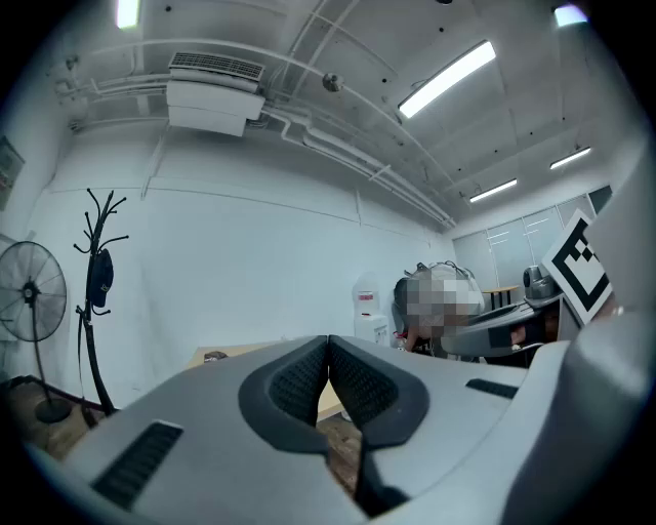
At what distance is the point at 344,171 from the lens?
2.662m

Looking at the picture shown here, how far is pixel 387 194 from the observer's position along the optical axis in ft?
10.736

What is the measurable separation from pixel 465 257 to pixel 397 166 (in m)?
3.615

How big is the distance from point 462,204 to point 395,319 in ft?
15.208

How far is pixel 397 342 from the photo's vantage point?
207.7 cm

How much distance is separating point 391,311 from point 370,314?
2.534ft

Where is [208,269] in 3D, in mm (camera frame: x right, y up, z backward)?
(-1155, -86, -1275)

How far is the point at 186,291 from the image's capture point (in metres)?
1.116

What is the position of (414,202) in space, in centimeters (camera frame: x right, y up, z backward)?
(190.1, 128.2, -306.4)

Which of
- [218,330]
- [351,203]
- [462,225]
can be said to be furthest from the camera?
[462,225]

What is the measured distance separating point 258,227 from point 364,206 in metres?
1.875

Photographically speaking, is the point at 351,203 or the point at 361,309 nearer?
the point at 361,309

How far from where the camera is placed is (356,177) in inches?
110.20

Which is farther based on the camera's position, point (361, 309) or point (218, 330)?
point (361, 309)

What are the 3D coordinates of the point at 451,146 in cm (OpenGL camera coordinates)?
(273.7, 255.1, -243.8)

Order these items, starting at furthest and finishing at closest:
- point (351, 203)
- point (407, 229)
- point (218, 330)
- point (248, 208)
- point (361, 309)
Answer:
point (407, 229)
point (351, 203)
point (361, 309)
point (248, 208)
point (218, 330)

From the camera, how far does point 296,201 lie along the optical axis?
197.3 cm

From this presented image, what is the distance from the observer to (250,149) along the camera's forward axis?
177.3 centimetres

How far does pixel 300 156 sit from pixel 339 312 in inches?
95.85

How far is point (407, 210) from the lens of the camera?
3.592 metres

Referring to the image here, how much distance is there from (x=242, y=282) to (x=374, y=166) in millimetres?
2541

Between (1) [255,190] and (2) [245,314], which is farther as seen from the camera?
(1) [255,190]

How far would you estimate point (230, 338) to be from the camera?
1230mm
